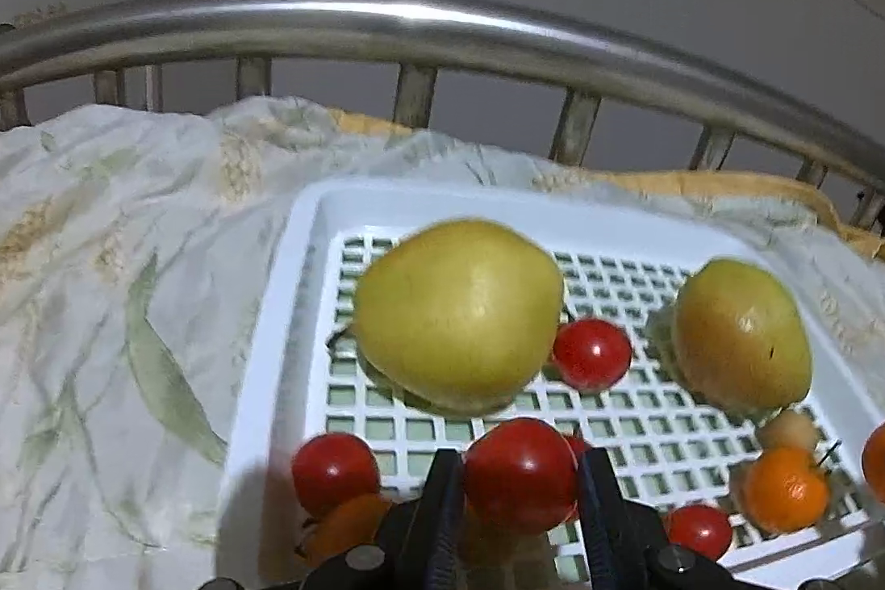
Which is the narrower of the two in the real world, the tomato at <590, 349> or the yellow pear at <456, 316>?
the tomato

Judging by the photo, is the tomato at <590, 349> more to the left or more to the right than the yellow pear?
right

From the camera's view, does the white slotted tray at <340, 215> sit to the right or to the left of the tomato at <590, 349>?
left

